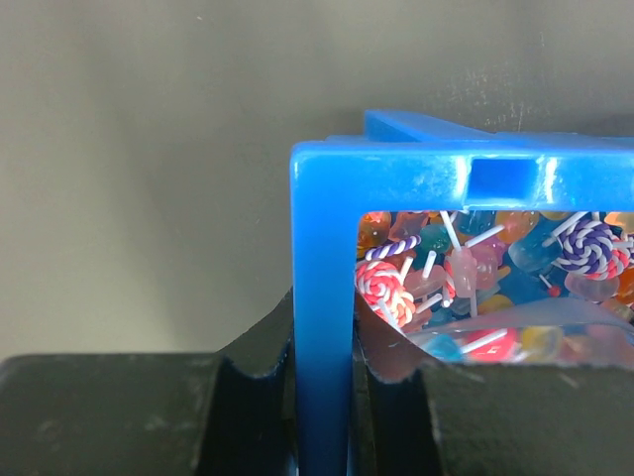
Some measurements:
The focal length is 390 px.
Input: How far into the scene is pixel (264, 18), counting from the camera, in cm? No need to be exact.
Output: Roughly 17 centimetres from the viewpoint.
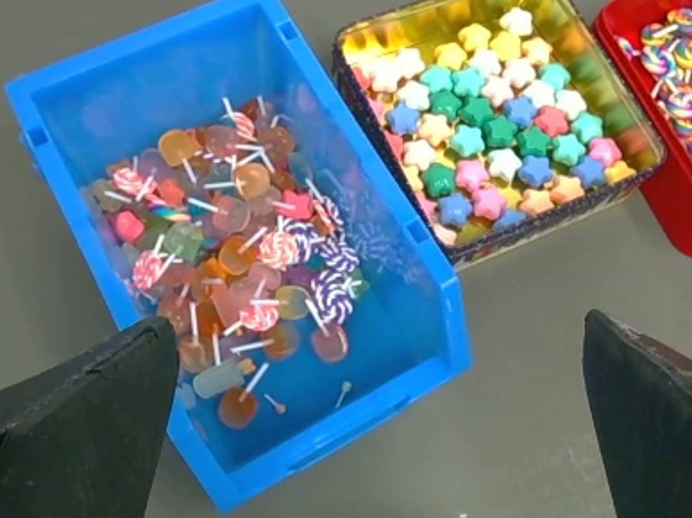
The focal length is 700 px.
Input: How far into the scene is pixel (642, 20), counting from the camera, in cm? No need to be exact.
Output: Roughly 52 centimetres from the viewpoint.
